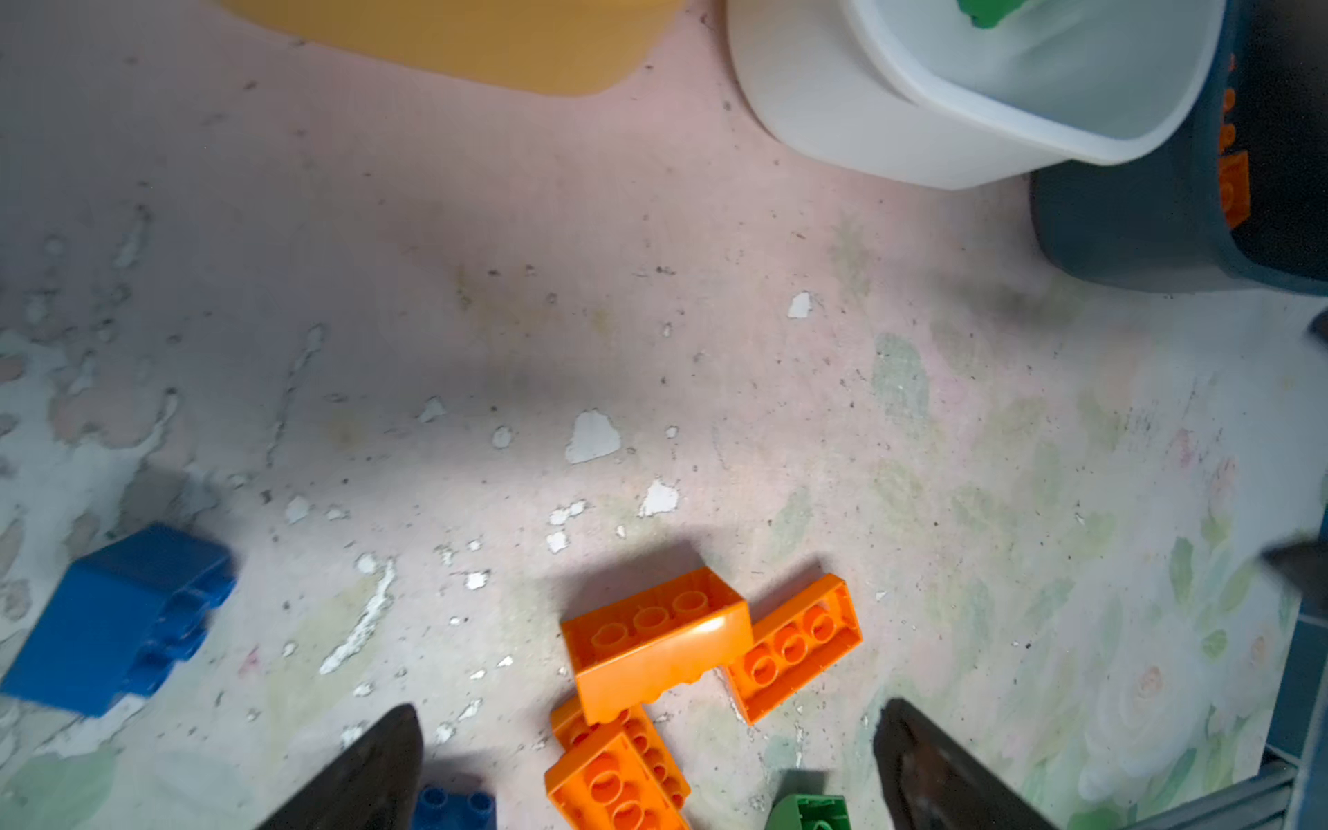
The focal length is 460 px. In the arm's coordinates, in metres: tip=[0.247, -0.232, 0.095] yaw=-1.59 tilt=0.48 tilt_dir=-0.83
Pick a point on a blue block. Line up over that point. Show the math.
Blue block: at (122, 620)
Spot straight below the gripper: (560, 565)
Gap right in the image ≈ -0.109 m
Gap up in the image ≈ 0.012 m (as if seen from straight overhead; perspective puts the point's pixel below the landing spot)
Image right, in the arm's axes = (cos(yaw), sin(yaw)) = (cos(-1.59), sin(-1.59)) = (-0.019, -1.000)
Image up, in the arm's axes = (-sin(yaw), cos(yaw)) = (1.000, -0.019)
Move = gap right × image right + gap up × image up = -0.109 × (-0.019, -1.000) + 0.012 × (1.000, -0.019) = (0.014, 0.109) m
Target = tip + move = (0.247, -0.232) + (0.014, 0.109) = (0.261, -0.123) m
Length of the move = √(0.014² + 0.109²) = 0.110 m
Already lined up (within 0.02 m)? 0.110 ≥ 0.02, so no
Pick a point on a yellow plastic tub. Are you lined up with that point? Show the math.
Yellow plastic tub: at (555, 47)
Spot straight below the gripper: (560, 565)
Gap right in the image ≈ -0.005 m
Gap up in the image ≈ 0.140 m
Image right, in the arm's axes = (cos(yaw), sin(yaw)) = (cos(-1.59), sin(-1.59)) = (-0.019, -1.000)
Image up, in the arm's axes = (-sin(yaw), cos(yaw)) = (1.000, -0.019)
Move = gap right × image right + gap up × image up = -0.005 × (-0.019, -1.000) + 0.140 × (1.000, -0.019) = (0.140, 0.002) m
Target = tip + move = (0.247, -0.232) + (0.140, 0.002) = (0.387, -0.230) m
Length of the move = √(0.140² + 0.002²) = 0.140 m
Lined up (within 0.02 m)? 0.140 ≥ 0.02, so no
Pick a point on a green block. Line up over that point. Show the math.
Green block: at (818, 805)
Spot straight below the gripper: (560, 565)
Gap right in the image ≈ 0.115 m
Gap up in the image ≈ -0.121 m
Image right, in the arm's axes = (cos(yaw), sin(yaw)) = (cos(-1.59), sin(-1.59)) = (-0.019, -1.000)
Image up, in the arm's axes = (-sin(yaw), cos(yaw)) = (1.000, -0.019)
Move = gap right × image right + gap up × image up = 0.115 × (-0.019, -1.000) + (-0.121) × (1.000, -0.019) = (-0.123, -0.113) m
Target = tip + move = (0.247, -0.232) + (-0.123, -0.113) = (0.124, -0.345) m
Length of the move = √((-0.123)² + (-0.113)²) = 0.167 m
Already lined up (within 0.02 m)? 0.167 ≥ 0.02, so no
